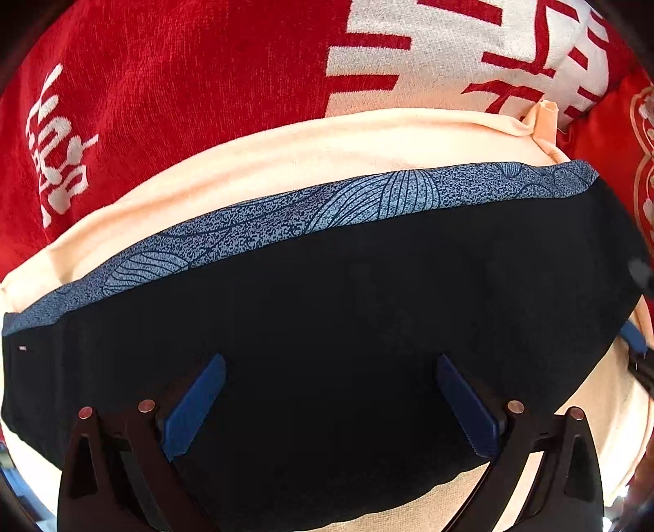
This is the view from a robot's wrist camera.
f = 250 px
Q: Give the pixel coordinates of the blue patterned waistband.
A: (x=319, y=213)
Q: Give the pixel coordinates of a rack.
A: This photo doesn't show any rack.
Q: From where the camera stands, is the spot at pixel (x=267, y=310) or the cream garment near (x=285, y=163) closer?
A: The spot at pixel (x=267, y=310).
